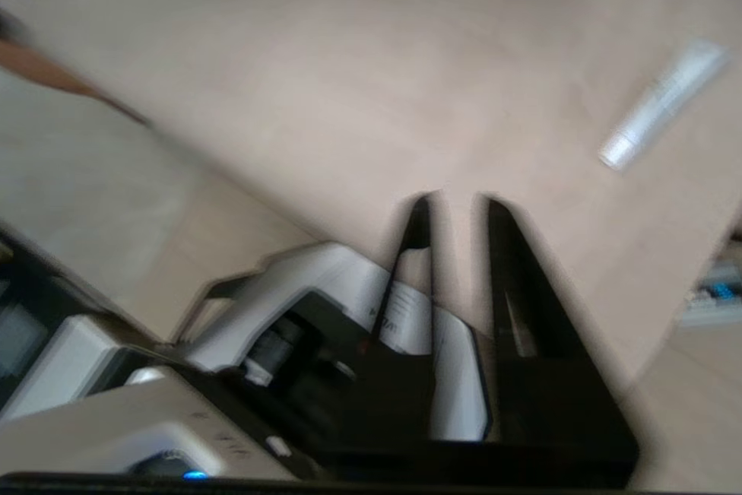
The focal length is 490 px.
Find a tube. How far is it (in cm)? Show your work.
Pixel: (662, 103)
Opposite edges: (609, 165), (716, 44)
Span in pixels = √((716 - 609)² + (165 - 44)²) = 162 px
Real span ≈ 7.6 cm
Depth = focal length · real span / span in pixels = 490 · 7.6 / 162 = 23.0 cm
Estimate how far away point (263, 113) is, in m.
0.283
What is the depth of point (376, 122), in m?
0.264
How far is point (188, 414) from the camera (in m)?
0.419
